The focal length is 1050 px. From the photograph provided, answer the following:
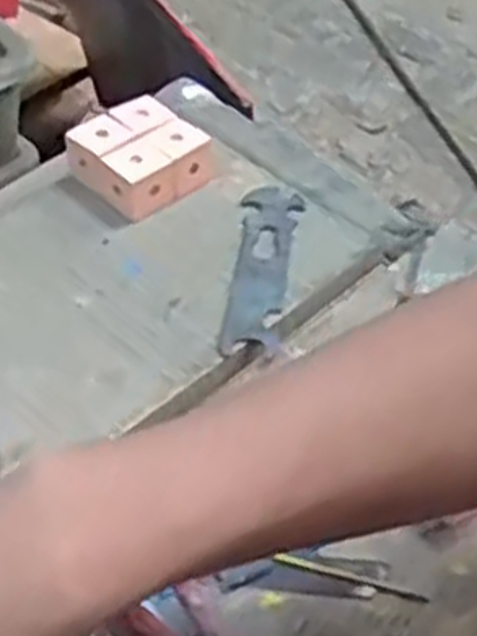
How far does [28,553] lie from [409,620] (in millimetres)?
215

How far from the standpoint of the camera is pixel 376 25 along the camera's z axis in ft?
6.581

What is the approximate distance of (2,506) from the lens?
303mm

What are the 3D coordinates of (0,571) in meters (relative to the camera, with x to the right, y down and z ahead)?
(-0.065, 0.069, 0.293)

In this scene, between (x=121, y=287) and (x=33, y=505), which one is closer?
(x=33, y=505)

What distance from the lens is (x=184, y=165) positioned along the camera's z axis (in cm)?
62.7

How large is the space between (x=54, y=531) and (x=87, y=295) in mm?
291

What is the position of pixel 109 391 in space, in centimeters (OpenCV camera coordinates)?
(-6.4, 3.6, 52.9)

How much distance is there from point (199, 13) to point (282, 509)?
1.757 m

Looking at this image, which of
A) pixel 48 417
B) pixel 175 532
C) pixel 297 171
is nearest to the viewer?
pixel 175 532

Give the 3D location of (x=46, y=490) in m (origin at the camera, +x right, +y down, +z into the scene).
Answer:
(-0.054, 0.049, 0.302)

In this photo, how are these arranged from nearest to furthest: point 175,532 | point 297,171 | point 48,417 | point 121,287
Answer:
1. point 175,532
2. point 48,417
3. point 121,287
4. point 297,171

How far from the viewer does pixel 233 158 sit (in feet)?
2.147

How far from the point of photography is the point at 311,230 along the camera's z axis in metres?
0.610

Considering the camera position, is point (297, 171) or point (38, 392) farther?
point (297, 171)

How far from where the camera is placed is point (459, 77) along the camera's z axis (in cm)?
188.7

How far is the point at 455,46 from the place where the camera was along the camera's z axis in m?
1.982

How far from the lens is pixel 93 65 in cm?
115.8

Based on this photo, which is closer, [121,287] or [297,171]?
[121,287]

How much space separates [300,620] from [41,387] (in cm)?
17.6

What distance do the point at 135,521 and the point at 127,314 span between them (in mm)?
277

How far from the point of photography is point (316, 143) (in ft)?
5.691

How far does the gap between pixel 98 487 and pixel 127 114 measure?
15.28 inches
